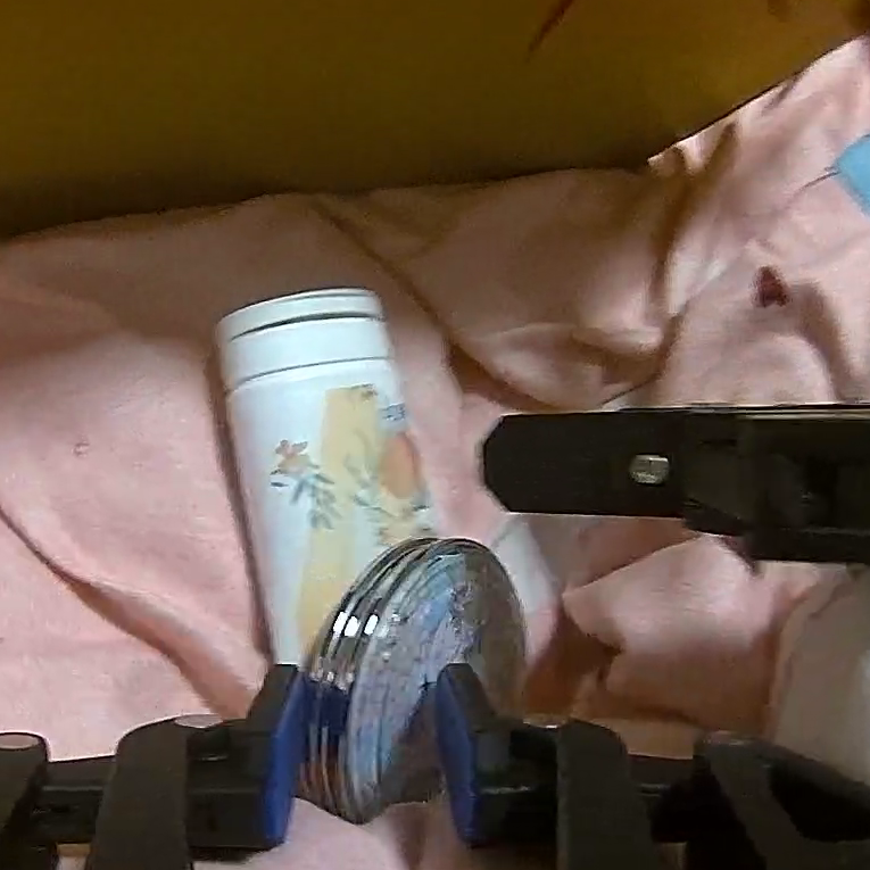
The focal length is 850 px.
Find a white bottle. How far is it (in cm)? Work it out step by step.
Position in the image: (325, 457)
Edge pixels: (239, 491), (417, 456)
Span in the image = sqrt((417 - 239)^2 + (491 - 456)^2) = 181 px
Physical span: about 4.0 cm
Distance from the camera = focal length * physical span / span in the image = 850 * 4.0 / 181 = 18.8 cm
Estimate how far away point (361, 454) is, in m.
0.18
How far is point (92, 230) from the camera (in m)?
0.18
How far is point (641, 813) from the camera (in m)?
0.08
